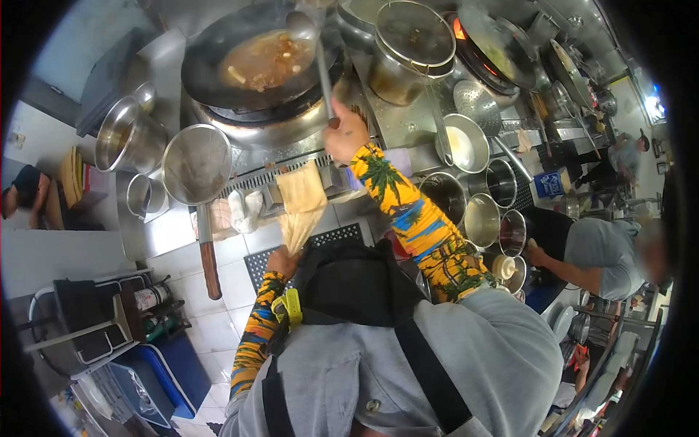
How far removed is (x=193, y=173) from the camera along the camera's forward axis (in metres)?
0.579

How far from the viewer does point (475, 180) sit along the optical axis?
652 millimetres

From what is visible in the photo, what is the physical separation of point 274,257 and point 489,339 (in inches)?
19.32

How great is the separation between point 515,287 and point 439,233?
62.3 centimetres

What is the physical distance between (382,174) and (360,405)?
0.977 ft

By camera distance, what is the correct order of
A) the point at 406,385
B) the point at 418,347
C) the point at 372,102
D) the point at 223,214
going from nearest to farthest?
the point at 406,385
the point at 418,347
the point at 223,214
the point at 372,102

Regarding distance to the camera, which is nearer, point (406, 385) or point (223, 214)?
point (406, 385)

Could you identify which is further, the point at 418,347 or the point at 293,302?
the point at 293,302

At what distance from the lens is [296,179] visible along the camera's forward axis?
56.7cm

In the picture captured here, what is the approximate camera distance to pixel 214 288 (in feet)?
1.471

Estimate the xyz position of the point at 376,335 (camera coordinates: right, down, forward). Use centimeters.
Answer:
(4.1, 12.2, 21.2)

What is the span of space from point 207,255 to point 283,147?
38.7 centimetres

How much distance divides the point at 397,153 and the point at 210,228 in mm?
547

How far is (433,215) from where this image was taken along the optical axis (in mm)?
328

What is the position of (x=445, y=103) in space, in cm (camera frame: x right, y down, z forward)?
(38.4, -42.0, 65.3)

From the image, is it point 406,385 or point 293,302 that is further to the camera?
point 293,302

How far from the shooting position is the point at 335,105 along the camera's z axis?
1.188ft

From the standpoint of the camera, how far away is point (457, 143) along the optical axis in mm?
609

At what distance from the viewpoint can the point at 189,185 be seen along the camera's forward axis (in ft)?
1.878

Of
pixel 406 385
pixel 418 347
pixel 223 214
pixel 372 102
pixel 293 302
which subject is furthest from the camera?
pixel 372 102

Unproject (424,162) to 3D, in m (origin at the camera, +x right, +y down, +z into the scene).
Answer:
(0.274, -0.188, 0.661)

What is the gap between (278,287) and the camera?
1.575 ft

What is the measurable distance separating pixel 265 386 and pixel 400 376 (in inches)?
5.71
